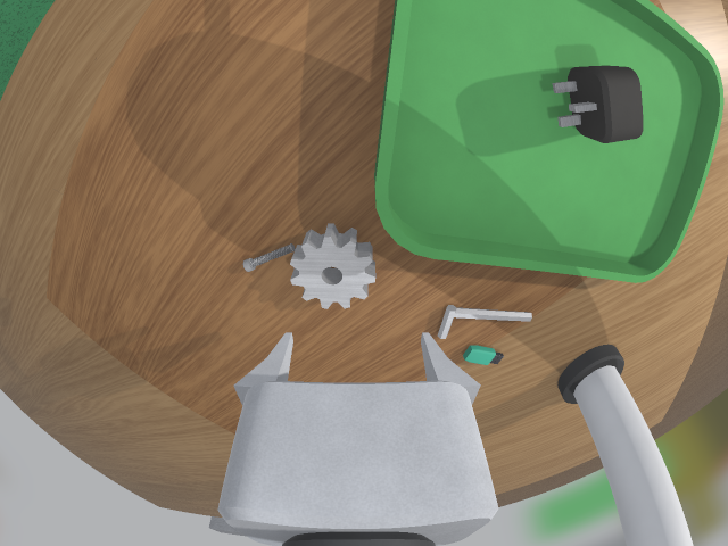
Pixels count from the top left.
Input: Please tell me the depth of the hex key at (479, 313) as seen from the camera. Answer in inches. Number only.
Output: 9.8
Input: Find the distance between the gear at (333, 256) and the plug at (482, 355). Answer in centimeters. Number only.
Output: 17.1
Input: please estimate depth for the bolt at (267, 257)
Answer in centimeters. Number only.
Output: 22.3
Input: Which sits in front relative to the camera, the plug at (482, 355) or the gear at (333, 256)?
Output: gear
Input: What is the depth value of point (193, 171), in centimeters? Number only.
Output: 19.3
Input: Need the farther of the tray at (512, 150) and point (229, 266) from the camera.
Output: point (229, 266)
